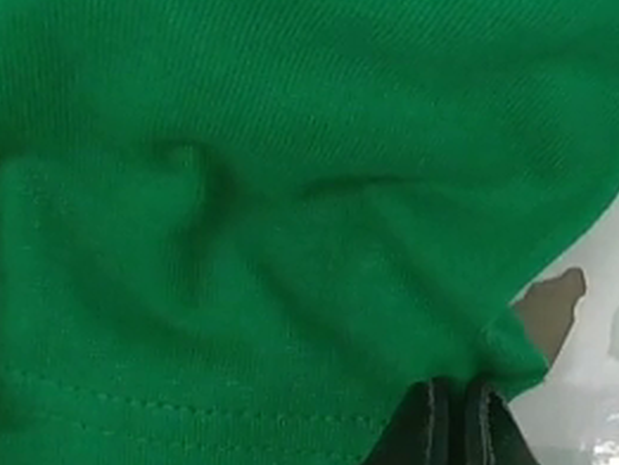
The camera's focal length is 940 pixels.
1. Would you say point (34, 368) or point (432, 143) is farther from the camera? Answer in a sentence.
Of the pair point (34, 368) and point (432, 143), the one farther out is point (34, 368).
2. in the picture how much farther away point (601, 231) is than point (318, 43)
Answer in a sentence.
Point (601, 231) is farther from the camera than point (318, 43) by 29 mm.
3. Straight-line distance, point (34, 368) to point (361, 3)? Tell me briefly.
The 3D distance between point (34, 368) and point (361, 3) comes to 78 mm.
4. Point (361, 3) is how far from the camera? Tell me briefly.
Point (361, 3) has a depth from the camera of 110 mm.
5. Point (527, 406) is how far from the camera? Answer in a sentence.
The distance between the camera and point (527, 406) comes out to 148 mm.
